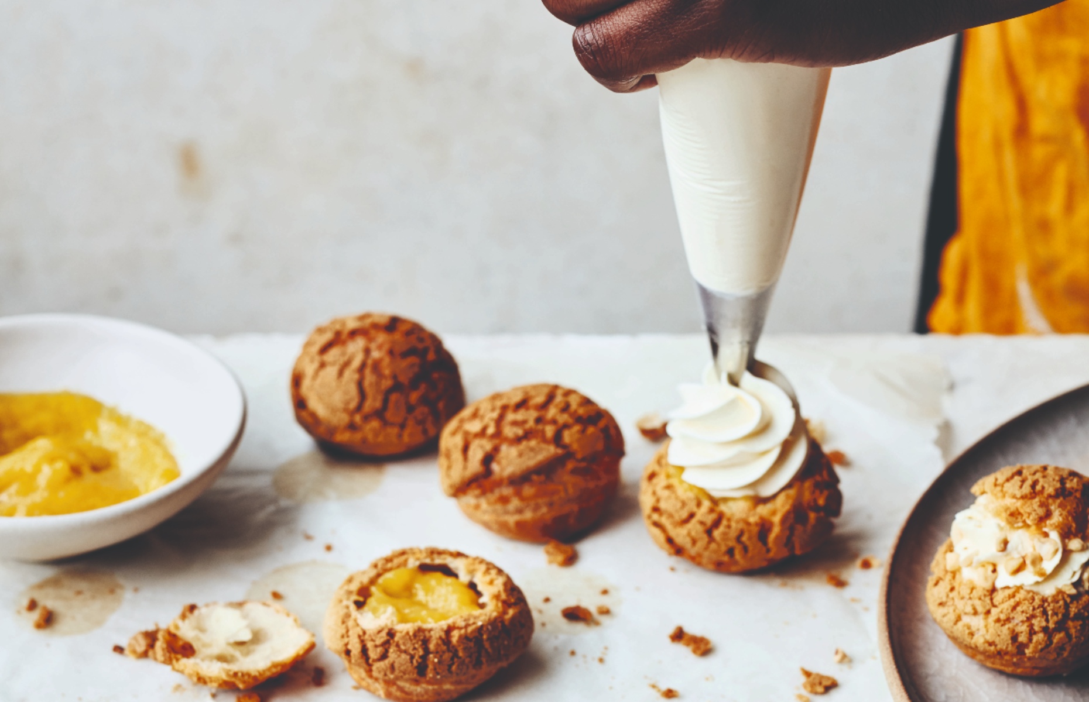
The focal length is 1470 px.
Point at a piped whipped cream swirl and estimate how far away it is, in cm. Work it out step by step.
Location: (736, 436)
Edges: (668, 421), (806, 453)
Size in pixels = √((806 − 668)² + (453 − 421)²) = 142 px
True size ≈ 5.0 cm
Depth = focal length × true size / size in pixels = 1470 × 5.0 / 142 = 51.8 cm
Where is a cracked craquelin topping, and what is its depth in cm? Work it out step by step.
Location: (533, 460)
Edges: (439, 463), (622, 456)
Size in pixels = √((622 − 439)² + (463 − 456)²) = 183 px
True size ≈ 6.7 cm
Depth = focal length × true size / size in pixels = 1470 × 6.7 / 183 = 53.8 cm
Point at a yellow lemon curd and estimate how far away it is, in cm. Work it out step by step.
Location: (420, 596)
Edges: (368, 596), (479, 598)
Size in pixels = √((479 − 368)² + (598 − 596)²) = 111 px
True size ≈ 3.7 cm
Depth = focal length × true size / size in pixels = 1470 × 3.7 / 111 = 49.0 cm
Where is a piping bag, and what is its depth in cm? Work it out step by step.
Location: (739, 186)
Edges: (730, 382), (743, 65)
Size in pixels = √((743 − 730)² + (382 − 65)²) = 317 px
True size ≈ 9.8 cm
Depth = focal length × true size / size in pixels = 1470 × 9.8 / 317 = 45.4 cm
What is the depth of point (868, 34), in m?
0.41
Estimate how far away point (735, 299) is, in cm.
48.8
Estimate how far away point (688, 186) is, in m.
0.46
